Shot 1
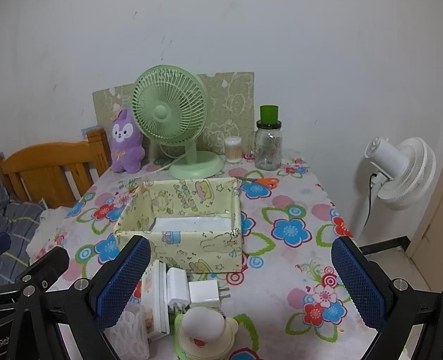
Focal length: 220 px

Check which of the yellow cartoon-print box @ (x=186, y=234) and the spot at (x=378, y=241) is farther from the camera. The spot at (x=378, y=241) sits farther back.
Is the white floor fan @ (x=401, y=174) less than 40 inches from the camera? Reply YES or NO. YES
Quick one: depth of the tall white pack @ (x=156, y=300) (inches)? 10 inches or so.
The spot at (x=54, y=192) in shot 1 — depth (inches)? Approximately 33 inches.
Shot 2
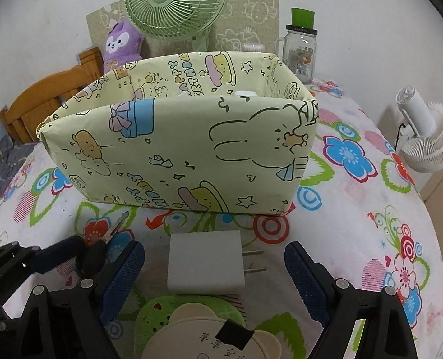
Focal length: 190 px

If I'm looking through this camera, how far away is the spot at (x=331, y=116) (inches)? Depth: 11 inches.
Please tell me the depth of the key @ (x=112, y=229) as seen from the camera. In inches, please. It's roughly 6 inches from the lens.
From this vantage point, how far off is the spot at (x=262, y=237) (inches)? It's about 5 inches away.
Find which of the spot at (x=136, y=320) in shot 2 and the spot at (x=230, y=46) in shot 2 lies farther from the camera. The more distant is the spot at (x=230, y=46) in shot 2.
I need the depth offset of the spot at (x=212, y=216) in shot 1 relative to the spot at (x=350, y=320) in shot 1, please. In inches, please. Roughly 9 inches farther from the camera.
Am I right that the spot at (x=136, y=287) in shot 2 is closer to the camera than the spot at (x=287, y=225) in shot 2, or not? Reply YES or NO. YES
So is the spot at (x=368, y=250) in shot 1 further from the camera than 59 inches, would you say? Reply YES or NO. NO
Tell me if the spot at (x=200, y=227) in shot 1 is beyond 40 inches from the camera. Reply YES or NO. NO
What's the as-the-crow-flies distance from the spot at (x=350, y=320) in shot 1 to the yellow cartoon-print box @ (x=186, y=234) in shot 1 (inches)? They're about 11 inches apart.
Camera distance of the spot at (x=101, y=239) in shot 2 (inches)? Looks like 5 inches.
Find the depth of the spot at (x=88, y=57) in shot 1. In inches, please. That's 23 inches.
